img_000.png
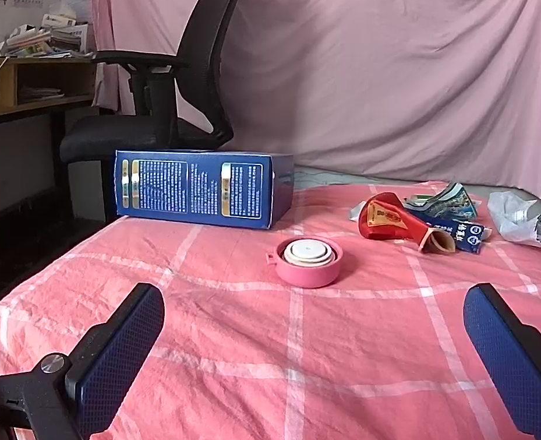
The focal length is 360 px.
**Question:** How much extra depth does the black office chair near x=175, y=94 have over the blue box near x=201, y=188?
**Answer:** ~38.5 centimeters

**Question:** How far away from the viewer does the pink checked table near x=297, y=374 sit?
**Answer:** ~18.4 centimeters

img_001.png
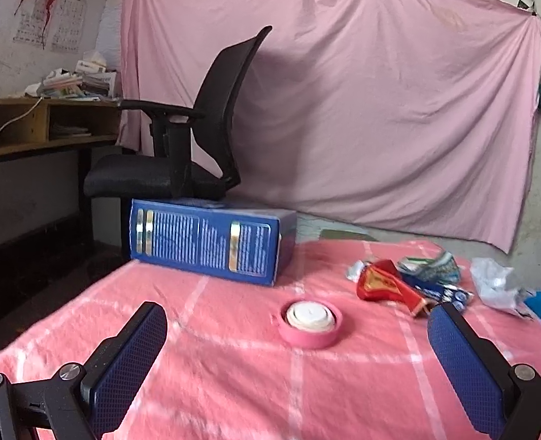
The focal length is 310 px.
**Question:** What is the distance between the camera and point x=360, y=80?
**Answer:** ~107.0 centimeters

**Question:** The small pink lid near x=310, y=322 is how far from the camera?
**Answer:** ~25.1 centimeters

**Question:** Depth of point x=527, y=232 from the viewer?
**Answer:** ~112.2 centimeters

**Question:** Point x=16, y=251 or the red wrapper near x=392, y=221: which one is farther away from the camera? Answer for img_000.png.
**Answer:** point x=16, y=251

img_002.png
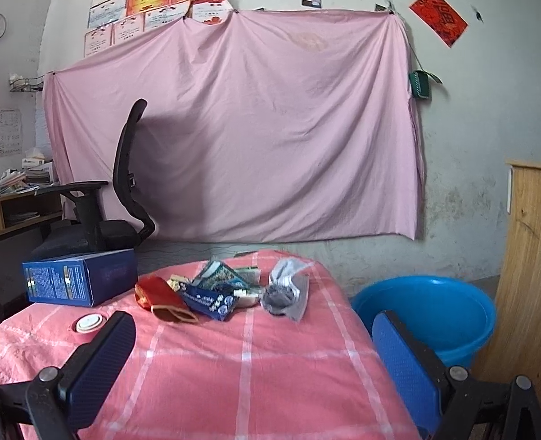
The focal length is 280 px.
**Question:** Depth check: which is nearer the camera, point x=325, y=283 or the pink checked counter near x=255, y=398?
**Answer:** the pink checked counter near x=255, y=398

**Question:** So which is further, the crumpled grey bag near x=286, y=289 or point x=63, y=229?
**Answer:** point x=63, y=229

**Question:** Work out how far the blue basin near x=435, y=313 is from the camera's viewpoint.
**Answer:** ~46.6 centimeters

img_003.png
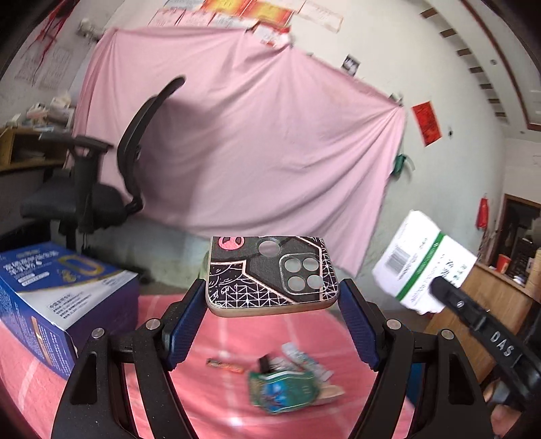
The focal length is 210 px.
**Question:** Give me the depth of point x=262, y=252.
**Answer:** ~11.7 centimeters

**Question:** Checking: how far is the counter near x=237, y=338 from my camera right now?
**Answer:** ~24.2 centimeters

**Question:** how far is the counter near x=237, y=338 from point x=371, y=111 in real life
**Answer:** ~126.3 centimeters

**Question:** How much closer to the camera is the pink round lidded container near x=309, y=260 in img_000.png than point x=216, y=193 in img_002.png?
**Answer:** 92.9 centimeters

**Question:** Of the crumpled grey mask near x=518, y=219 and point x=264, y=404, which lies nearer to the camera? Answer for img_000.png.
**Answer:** point x=264, y=404

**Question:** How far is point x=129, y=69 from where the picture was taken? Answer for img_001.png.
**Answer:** ~111.5 centimeters

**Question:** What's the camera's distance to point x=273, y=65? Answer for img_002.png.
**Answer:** ~111.0 centimeters

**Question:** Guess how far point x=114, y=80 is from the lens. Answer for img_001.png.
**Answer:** ~112.9 centimeters

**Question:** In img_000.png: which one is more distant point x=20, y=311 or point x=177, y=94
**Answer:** point x=177, y=94

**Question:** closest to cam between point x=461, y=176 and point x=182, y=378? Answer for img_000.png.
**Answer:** point x=182, y=378

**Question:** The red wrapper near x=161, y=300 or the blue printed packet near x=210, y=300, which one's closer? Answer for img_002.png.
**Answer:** the red wrapper

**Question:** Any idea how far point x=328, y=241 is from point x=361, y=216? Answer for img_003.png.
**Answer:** ~24.0 centimeters

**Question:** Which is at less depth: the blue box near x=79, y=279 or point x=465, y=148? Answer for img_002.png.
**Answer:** the blue box near x=79, y=279

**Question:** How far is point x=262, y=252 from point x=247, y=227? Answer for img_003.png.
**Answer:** ~89.2 centimeters

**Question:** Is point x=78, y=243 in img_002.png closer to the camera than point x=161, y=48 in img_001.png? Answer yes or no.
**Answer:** yes

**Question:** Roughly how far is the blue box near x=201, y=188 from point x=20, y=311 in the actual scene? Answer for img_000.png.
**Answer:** ~21.7 centimeters

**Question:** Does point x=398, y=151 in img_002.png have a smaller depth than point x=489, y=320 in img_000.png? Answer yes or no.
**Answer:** no

